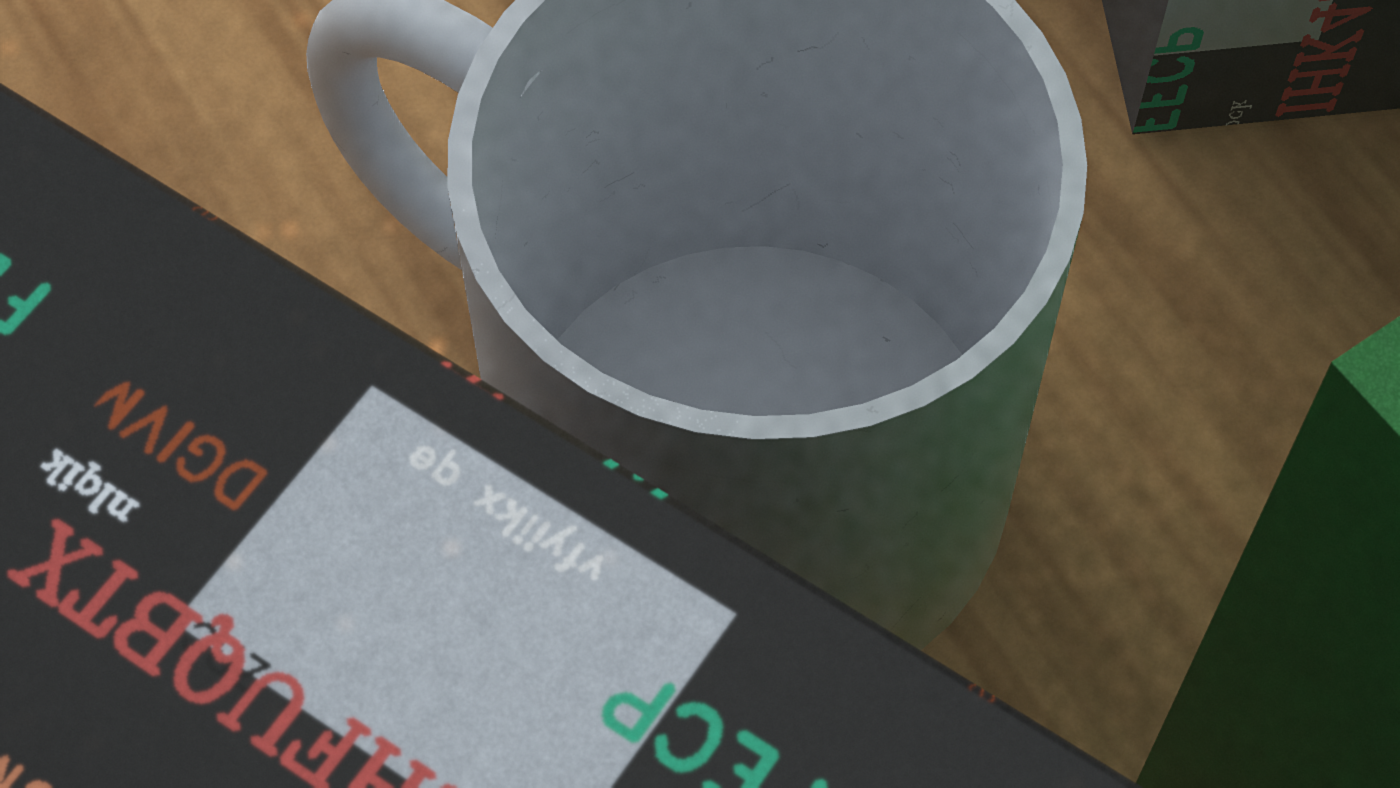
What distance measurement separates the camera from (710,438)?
11.61 inches

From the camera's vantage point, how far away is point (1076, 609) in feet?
1.241

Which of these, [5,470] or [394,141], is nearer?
[5,470]

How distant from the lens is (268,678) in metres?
0.152

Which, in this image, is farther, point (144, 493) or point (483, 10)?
point (483, 10)

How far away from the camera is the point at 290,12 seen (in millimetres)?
429

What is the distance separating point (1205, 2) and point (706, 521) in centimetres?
25.0

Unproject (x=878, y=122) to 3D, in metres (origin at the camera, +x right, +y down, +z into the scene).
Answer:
(0.026, -0.039, 0.363)

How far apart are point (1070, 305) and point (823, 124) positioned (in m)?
0.059

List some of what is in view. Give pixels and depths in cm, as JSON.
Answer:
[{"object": "mug", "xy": [752, 252], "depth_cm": 40.2}]

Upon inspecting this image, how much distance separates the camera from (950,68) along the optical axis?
34.1cm

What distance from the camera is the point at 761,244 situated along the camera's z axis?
40.2 cm

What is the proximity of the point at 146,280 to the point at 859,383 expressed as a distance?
235 mm

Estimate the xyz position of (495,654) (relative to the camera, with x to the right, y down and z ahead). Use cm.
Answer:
(-1.2, 1.6, 15.3)

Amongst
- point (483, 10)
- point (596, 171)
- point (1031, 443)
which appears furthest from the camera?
point (483, 10)

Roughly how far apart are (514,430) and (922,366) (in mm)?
238

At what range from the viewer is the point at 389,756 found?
0.150 metres

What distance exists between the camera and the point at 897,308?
1.304 feet
